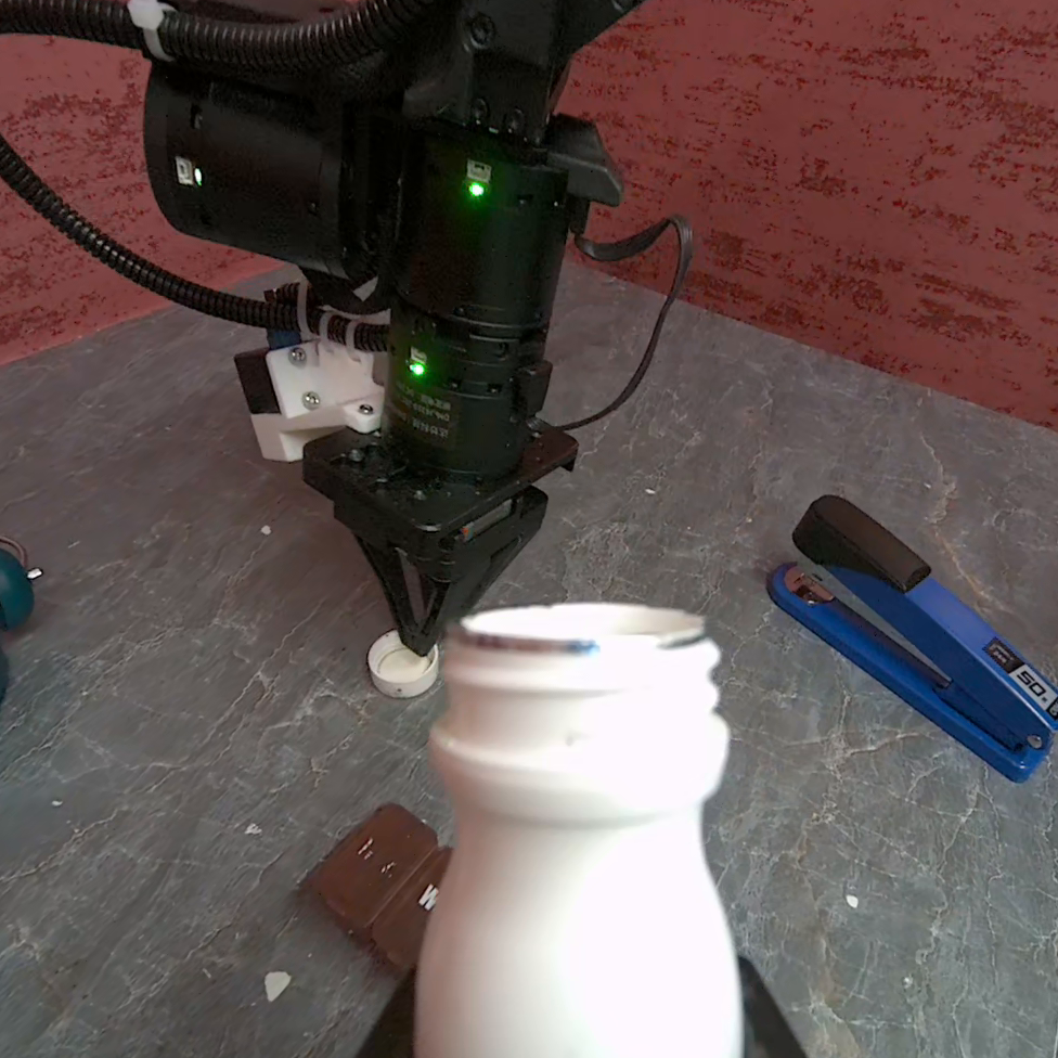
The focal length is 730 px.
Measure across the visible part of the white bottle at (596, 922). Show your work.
True size ≈ 2.9 cm
Edge pixels: (430, 922), (725, 922)
Size in the image = 725 - 430 = 295 px
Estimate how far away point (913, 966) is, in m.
0.273
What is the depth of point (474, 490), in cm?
27.5
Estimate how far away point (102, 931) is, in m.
0.262
